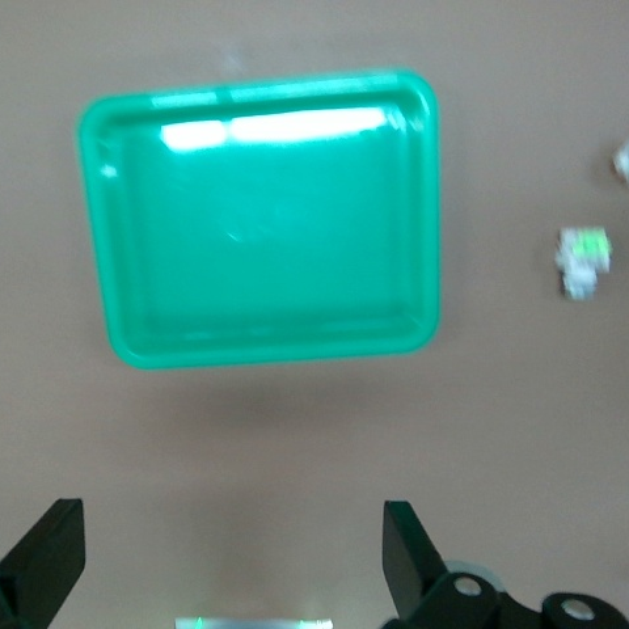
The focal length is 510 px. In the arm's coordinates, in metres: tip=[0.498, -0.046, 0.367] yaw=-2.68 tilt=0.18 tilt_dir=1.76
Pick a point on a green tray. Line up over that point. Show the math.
Green tray: at (265, 212)
Going straight down, the gripper lands at: (274, 285)
Offset right in the image ≈ -0.009 m
Offset up in the image ≈ 0.074 m
Image right, in the arm's axes = (cos(yaw), sin(yaw)) = (cos(-2.68), sin(-2.68)) = (-0.895, -0.445)
Image up, in the arm's axes = (-sin(yaw), cos(yaw)) = (0.445, -0.895)
Move = offset right × image right + offset up × image up = -0.009 × (-0.895, -0.445) + 0.074 × (0.445, -0.895) = (0.041, -0.062) m
Goal = tip + move = (0.498, -0.046) + (0.041, -0.062) = (0.539, -0.108) m
Length of the move = √(0.041² + (-0.062)²) = 0.074 m
Lined up before moving (within 0.02 m)? 0.074 ≥ 0.02, so no
